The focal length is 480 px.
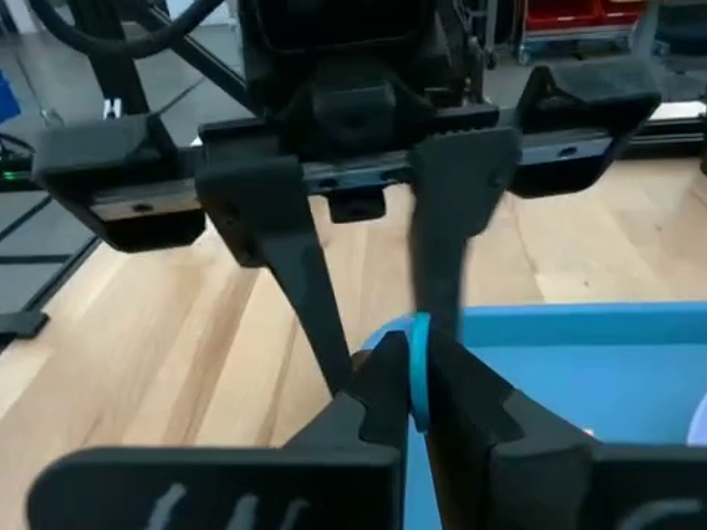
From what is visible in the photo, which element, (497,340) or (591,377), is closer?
(591,377)

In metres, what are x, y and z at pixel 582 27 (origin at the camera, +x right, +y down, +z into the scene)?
(1.489, -1.547, 3.069)

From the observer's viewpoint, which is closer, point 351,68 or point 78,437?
point 351,68

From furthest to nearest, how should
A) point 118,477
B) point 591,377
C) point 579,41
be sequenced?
point 579,41
point 591,377
point 118,477

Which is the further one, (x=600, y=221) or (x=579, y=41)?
(x=579, y=41)

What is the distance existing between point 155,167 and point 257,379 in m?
0.19

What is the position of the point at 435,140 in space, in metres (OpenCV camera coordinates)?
(0.024, -0.036, 0.139)

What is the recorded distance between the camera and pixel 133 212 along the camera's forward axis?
15.9cm

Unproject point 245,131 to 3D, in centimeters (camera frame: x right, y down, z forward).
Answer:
(-3.2, -3.9, 14.1)

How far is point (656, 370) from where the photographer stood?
0.28 meters

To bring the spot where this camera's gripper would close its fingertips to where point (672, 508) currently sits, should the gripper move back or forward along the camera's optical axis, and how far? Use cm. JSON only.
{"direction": "back", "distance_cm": 7.3}

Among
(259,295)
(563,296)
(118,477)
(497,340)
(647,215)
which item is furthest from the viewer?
(647,215)

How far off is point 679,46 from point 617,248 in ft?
8.96

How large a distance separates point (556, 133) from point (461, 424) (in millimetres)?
127

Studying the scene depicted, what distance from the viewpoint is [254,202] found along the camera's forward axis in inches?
5.38

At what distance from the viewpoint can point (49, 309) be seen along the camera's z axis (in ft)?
1.28

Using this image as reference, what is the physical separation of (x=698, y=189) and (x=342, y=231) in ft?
1.12

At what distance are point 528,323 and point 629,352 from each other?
0.06 m

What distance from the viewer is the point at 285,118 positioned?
0.473ft

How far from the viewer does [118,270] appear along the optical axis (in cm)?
43.0

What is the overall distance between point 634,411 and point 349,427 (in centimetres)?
25.8

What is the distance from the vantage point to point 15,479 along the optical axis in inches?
10.45

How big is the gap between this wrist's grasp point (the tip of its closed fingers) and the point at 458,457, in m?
0.04

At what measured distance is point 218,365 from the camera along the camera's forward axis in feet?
1.06

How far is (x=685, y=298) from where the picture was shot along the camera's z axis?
1.088 ft

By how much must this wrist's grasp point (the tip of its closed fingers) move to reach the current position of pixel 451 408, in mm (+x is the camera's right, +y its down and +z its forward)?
(3, 2, -38)

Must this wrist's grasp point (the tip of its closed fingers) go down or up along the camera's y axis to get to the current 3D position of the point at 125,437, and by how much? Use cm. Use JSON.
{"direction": "down", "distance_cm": 8.3}
